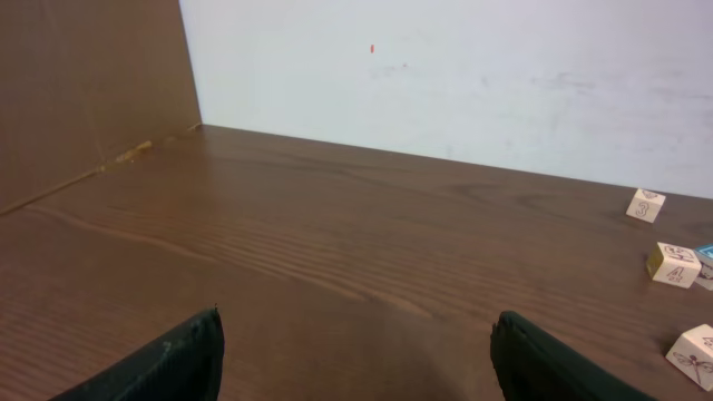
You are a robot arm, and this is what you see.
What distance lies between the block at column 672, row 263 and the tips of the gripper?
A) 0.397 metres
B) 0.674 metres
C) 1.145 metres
A
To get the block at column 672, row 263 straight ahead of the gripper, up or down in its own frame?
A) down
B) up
A
